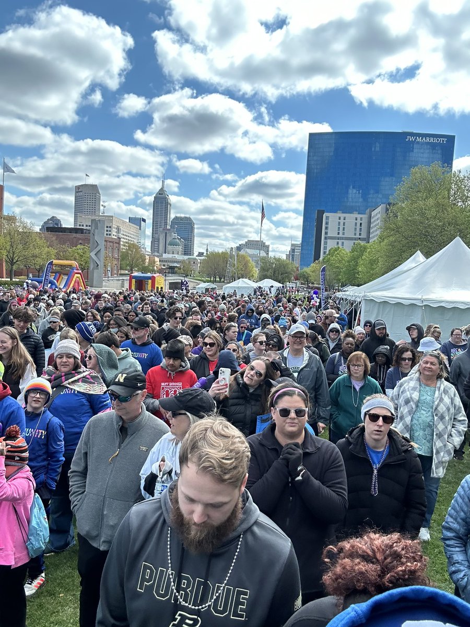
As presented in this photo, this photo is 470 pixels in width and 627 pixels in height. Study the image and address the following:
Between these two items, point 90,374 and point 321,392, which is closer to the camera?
point 90,374

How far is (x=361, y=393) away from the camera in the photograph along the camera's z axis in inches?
207

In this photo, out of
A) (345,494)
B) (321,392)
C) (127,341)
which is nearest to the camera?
(345,494)

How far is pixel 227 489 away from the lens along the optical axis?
5.25ft

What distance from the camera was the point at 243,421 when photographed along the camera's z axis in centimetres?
391

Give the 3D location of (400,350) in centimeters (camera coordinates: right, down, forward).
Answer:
(255, 57, 660)

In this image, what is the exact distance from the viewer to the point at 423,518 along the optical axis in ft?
10.7

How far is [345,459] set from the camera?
3.38m

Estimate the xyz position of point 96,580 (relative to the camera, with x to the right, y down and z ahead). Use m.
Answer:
(-0.94, 1.80, 2.89)

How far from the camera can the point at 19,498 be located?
2951 mm

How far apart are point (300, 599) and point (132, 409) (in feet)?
5.45

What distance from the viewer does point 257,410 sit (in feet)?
12.9

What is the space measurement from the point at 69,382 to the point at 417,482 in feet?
10.7

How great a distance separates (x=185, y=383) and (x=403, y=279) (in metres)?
13.5

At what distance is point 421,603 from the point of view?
0.97 m

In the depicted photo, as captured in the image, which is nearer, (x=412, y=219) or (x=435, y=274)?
(x=435, y=274)

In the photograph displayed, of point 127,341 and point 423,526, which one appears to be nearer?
point 423,526

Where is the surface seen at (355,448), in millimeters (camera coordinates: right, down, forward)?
(952, 1063, 3373)

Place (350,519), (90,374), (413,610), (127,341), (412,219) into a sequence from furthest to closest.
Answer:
1. (412,219)
2. (127,341)
3. (90,374)
4. (350,519)
5. (413,610)

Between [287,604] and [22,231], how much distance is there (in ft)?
212

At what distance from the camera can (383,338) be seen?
8.60 meters

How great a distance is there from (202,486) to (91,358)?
387 cm

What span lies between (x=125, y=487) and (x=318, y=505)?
1286mm
